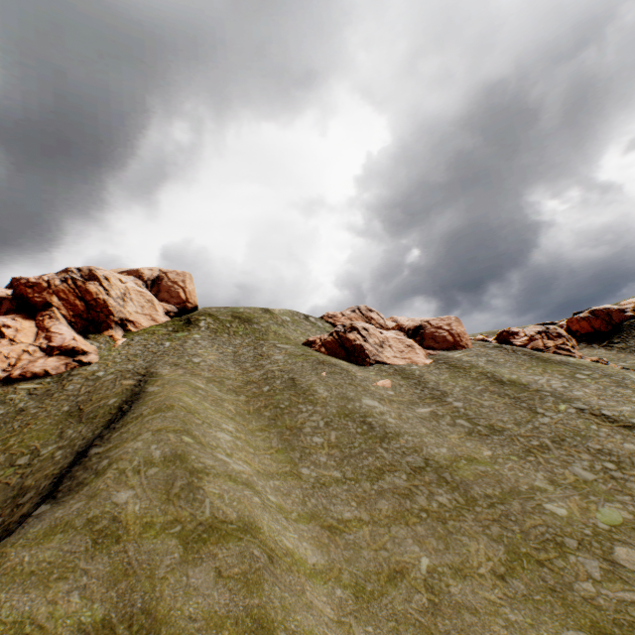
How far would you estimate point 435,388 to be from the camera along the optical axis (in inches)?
1341

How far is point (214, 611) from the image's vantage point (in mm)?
10305

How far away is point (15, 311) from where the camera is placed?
4094 centimetres

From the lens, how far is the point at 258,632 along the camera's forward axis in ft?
33.0

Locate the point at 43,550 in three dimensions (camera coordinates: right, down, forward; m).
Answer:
(-9.66, 8.19, 11.18)

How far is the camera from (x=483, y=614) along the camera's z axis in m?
12.7

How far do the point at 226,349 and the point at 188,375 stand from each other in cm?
1128

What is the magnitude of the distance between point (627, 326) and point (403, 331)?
1366 inches

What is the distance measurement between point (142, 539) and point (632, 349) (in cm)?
6138

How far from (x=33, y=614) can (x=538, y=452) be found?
2789cm

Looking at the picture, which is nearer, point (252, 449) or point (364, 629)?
point (364, 629)

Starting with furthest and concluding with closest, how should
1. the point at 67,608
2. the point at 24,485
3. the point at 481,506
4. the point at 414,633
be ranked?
the point at 24,485 > the point at 481,506 > the point at 414,633 > the point at 67,608

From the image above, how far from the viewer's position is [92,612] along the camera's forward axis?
9805 mm

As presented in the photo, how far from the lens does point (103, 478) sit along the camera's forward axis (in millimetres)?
14680

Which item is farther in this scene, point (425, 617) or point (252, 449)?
point (252, 449)

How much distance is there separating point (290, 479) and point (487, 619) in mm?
10936

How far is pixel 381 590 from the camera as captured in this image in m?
13.3

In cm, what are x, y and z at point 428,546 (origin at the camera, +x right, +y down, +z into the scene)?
(547, 1130, 1569)

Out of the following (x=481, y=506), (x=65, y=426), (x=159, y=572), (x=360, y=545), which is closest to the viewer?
(x=159, y=572)

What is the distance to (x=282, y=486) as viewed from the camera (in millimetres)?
18547

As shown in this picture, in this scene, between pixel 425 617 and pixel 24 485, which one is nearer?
pixel 425 617

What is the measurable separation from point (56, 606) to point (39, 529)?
3.93 meters

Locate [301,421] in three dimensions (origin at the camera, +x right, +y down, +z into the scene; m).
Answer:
(-1.38, 8.72, 26.69)
